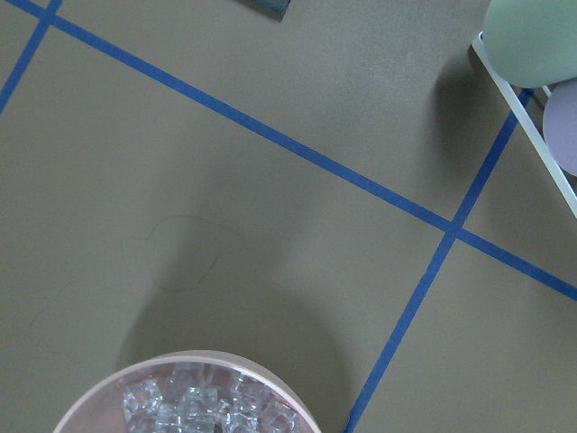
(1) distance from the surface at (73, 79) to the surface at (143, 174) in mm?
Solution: Roughly 104 mm
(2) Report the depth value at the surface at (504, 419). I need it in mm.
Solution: Roughly 353 mm
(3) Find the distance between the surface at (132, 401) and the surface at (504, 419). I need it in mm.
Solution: Roughly 306 mm
